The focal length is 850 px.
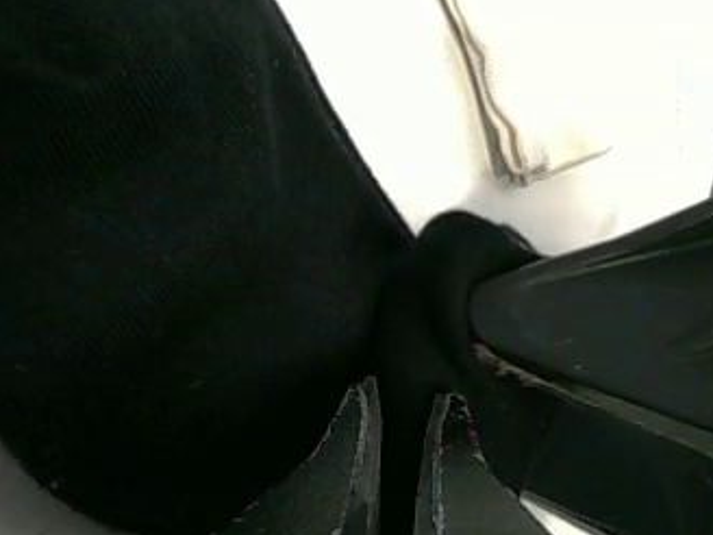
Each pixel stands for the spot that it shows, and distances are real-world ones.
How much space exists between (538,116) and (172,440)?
0.14 meters

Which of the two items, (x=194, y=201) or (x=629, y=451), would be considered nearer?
(x=194, y=201)

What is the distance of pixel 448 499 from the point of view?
93 mm

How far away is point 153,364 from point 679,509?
0.12 meters

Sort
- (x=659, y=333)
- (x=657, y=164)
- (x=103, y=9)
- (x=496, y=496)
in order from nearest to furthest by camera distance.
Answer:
(x=496, y=496) < (x=103, y=9) < (x=659, y=333) < (x=657, y=164)

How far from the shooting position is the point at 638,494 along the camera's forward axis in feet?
0.58

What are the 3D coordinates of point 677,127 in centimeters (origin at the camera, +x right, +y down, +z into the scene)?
(14.0, -6.1, 36.1)

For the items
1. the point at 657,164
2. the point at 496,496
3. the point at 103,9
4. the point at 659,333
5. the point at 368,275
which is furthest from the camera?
the point at 657,164

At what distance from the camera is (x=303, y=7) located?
16.3 centimetres

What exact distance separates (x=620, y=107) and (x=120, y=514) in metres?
0.24

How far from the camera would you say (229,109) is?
0.13 metres

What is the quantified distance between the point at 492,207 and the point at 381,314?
0.226 ft

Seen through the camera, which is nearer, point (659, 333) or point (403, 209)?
point (659, 333)

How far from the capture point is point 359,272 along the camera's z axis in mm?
161

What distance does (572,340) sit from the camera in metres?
0.14

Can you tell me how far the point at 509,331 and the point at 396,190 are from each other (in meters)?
0.05

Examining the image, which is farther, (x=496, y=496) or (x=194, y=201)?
(x=194, y=201)

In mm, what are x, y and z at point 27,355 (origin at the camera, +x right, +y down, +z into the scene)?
(-40, 11, 107)

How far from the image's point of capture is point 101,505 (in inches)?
4.68

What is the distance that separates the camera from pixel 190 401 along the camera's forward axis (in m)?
0.13

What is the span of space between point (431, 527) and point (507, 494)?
13 mm

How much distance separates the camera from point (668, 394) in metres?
0.13

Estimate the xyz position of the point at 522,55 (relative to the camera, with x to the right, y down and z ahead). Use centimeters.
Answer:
(4.4, -5.5, 22.1)
